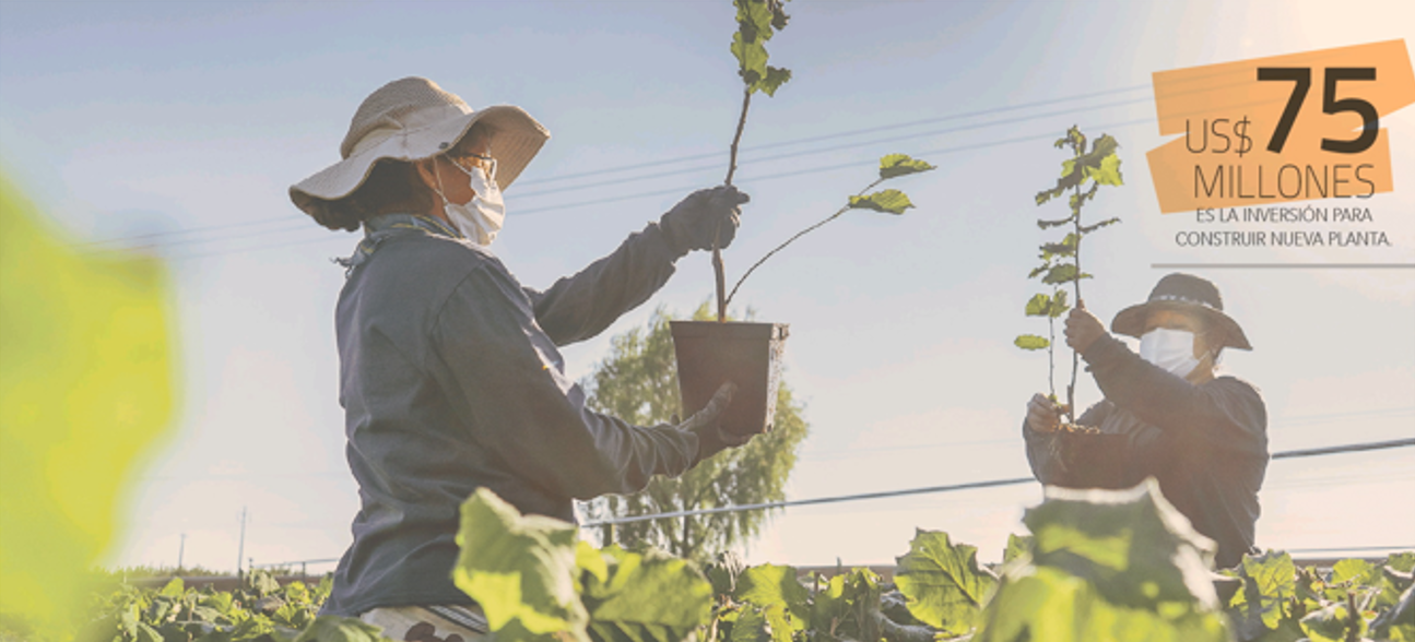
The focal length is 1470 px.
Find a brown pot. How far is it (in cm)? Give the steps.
Location: (733, 365)
Edge pixels: (670, 321), (775, 412)
Size in the image = sqrt((775 - 670)^2 + (412 - 321)^2) = 139 px
Actual size: about 20.5 cm
Depth = focal length * actual size / size in the image = 1470 * 20.5 / 139 = 216.8 cm
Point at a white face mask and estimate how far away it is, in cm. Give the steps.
Location: (479, 206)
Edge pixels: (473, 167), (481, 245)
Size in the image = sqrt((481 - 473)^2 + (245 - 167)^2) = 78 px
Actual size: about 11.4 cm
Depth = focal length * actual size / size in the image = 1470 * 11.4 / 78 = 214.8 cm
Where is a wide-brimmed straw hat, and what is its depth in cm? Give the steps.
Location: (417, 138)
Edge pixels: (291, 188), (540, 123)
Size in the image = sqrt((540 - 291)^2 + (188 - 123)^2) = 257 px
Actual size: about 36.7 cm
Depth = focal length * actual size / size in the image = 1470 * 36.7 / 257 = 209.9 cm
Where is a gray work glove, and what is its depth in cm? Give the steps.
Location: (704, 220)
Edge pixels: (667, 236), (750, 197)
Size in the image = sqrt((750 - 667)^2 + (236 - 197)^2) = 92 px
Actual size: about 14.6 cm
Depth = focal length * actual size / size in the image = 1470 * 14.6 / 92 = 233.3 cm
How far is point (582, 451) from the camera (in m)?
1.75
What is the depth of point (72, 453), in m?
0.75
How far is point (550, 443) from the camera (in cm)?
173.6
